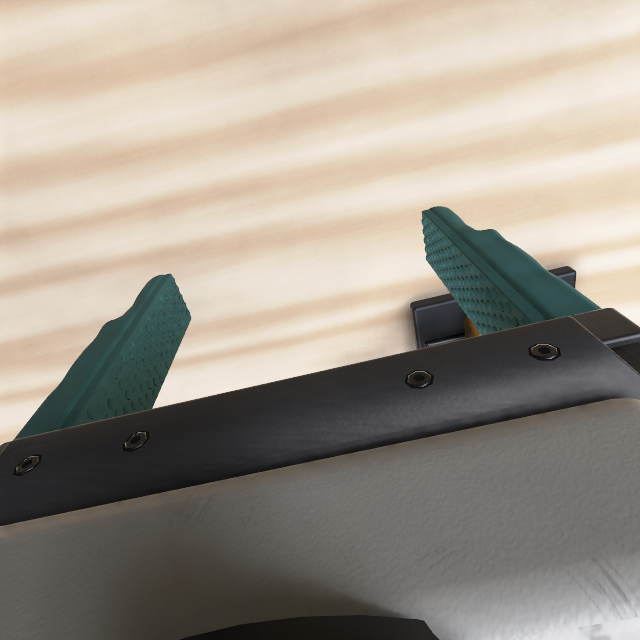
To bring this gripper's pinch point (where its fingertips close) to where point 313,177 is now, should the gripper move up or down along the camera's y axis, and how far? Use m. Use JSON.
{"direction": "up", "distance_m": 0.068}

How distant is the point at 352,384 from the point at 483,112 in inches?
9.60

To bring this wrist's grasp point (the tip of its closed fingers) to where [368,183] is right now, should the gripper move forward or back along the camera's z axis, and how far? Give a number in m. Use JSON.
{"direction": "forward", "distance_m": 0.084}

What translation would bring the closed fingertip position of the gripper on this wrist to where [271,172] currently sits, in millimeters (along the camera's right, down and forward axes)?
(-22, -70, 77)

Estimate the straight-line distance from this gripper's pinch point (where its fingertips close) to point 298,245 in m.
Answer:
0.106

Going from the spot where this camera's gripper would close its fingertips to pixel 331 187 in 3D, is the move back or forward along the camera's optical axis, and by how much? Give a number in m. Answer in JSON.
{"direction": "forward", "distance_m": 0.084}

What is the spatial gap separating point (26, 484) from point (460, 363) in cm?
7.6

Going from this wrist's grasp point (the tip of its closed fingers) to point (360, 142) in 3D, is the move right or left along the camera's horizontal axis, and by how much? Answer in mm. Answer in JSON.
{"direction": "right", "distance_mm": 34}

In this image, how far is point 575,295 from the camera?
9.7cm

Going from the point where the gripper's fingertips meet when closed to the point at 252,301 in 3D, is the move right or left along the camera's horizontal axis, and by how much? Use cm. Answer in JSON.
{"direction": "left", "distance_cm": 4.1}

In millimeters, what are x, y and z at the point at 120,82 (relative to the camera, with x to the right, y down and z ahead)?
(-113, -134, 233)

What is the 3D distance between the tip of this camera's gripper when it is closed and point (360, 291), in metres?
0.129

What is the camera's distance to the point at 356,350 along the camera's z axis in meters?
0.333

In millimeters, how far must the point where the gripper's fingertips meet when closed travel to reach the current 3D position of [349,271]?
119

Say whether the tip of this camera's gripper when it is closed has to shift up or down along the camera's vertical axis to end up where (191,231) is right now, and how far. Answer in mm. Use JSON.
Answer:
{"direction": "up", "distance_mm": 36}

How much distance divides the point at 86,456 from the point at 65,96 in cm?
24.5

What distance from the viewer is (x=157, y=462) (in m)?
0.067

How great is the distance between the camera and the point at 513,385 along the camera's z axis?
0.207ft

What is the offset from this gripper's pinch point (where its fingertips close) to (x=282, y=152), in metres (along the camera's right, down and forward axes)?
(-0.015, -0.080, 0.072)

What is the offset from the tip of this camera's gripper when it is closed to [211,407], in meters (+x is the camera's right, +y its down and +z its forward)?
(-0.011, 0.040, -0.108)
